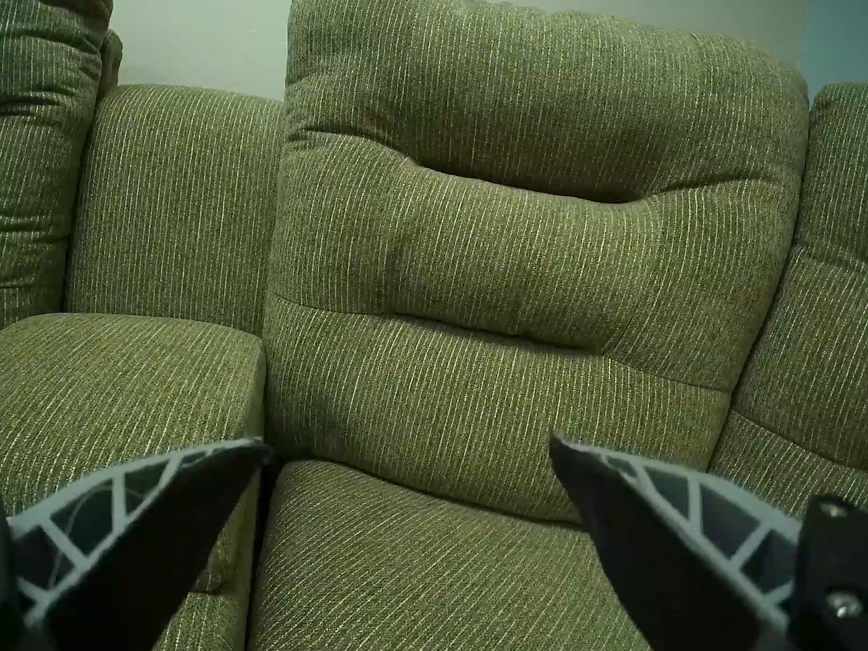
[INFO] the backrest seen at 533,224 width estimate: 0.623 metres
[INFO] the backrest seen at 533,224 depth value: 0.537 metres
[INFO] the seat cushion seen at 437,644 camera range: 0.354 metres
